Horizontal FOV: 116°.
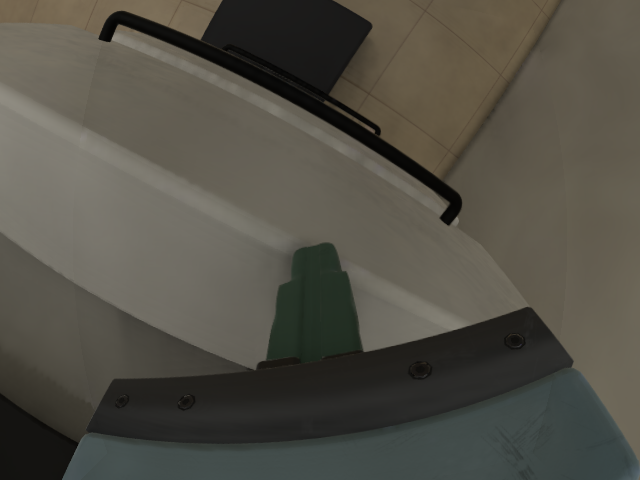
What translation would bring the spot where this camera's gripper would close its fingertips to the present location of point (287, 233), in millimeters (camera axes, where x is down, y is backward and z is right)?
(-15, -18, -17)

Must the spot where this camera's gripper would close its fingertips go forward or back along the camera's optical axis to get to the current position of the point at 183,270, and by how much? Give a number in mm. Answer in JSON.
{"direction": "forward", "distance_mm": 20}

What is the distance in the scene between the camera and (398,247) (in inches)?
9.88

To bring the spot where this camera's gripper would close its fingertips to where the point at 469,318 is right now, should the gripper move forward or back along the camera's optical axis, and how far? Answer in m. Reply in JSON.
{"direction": "forward", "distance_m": 0.062}

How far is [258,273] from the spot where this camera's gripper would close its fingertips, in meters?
0.041

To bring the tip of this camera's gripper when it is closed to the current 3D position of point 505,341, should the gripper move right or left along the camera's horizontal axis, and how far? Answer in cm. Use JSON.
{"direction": "right", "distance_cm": 3.8}

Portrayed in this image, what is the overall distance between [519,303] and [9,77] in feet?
1.898

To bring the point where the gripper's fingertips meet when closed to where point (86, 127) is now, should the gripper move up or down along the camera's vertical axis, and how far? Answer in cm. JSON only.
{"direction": "up", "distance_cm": 7.5}

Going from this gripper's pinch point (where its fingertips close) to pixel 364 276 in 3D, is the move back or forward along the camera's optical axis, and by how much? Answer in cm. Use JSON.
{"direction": "forward", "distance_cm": 3.0}

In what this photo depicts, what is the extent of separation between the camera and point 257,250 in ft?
0.546

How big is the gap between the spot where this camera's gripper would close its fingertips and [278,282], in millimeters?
36

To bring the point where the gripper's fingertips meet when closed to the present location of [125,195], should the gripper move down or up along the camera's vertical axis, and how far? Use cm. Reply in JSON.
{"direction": "up", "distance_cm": 3.5}

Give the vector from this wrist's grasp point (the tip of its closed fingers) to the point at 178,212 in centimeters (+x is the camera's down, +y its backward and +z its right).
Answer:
(-2.6, -0.2, -7.4)

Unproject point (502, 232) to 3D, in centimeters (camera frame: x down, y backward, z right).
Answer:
(-1.9, -72.2, 47.3)

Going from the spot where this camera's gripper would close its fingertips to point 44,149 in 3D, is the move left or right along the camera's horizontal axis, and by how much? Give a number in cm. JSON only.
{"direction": "left", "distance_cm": 16.2}

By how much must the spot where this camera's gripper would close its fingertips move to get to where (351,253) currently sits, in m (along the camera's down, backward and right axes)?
(-0.003, -0.039, 0.020)

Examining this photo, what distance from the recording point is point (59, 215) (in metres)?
0.152

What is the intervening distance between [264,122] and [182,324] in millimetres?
261

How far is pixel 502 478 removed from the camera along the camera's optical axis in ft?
0.099

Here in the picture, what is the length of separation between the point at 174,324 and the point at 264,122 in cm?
26.2
